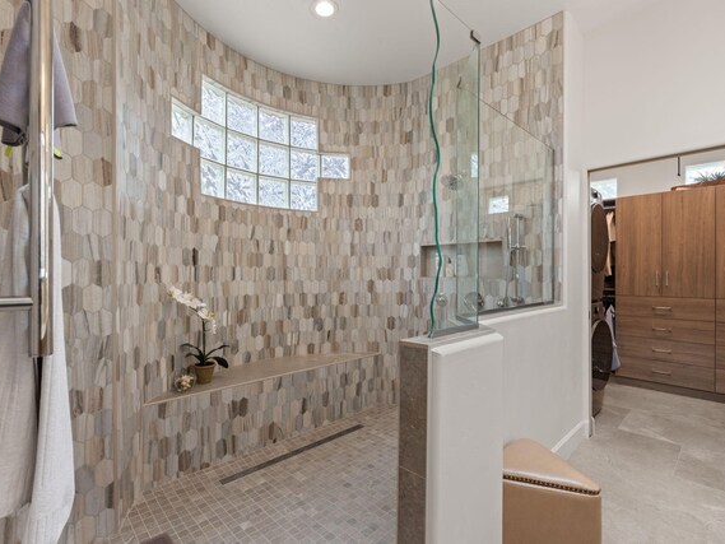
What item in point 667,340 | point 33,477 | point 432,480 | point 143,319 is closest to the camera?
point 33,477

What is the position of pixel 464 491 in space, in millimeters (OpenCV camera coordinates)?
(347, 756, 1214)

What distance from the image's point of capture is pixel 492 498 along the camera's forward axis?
137 centimetres

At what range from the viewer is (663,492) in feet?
6.89

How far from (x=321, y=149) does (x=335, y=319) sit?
1719 mm

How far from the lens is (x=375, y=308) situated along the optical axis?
3606mm

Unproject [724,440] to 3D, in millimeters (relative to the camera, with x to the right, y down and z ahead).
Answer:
(2735, 1278, 2770)

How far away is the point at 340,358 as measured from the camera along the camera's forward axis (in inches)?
128

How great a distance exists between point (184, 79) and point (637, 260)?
15.7ft

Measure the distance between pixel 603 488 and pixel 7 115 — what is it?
3.02 m

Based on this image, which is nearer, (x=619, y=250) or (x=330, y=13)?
(x=330, y=13)

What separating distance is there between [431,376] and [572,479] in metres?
0.88

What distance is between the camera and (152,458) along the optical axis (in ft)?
6.38

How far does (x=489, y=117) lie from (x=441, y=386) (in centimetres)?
195

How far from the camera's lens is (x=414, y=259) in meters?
3.54

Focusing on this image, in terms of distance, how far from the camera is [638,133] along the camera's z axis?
8.51 ft

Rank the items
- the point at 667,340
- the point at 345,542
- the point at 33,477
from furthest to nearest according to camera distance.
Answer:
the point at 667,340, the point at 345,542, the point at 33,477

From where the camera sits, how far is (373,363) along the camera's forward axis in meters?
3.41

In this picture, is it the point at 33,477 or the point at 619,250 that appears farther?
the point at 619,250

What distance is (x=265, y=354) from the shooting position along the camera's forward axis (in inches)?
121

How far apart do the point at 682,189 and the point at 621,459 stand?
290 centimetres

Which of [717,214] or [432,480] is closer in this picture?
[432,480]

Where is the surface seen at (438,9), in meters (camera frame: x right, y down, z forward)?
(0.29, -1.01, 1.35)
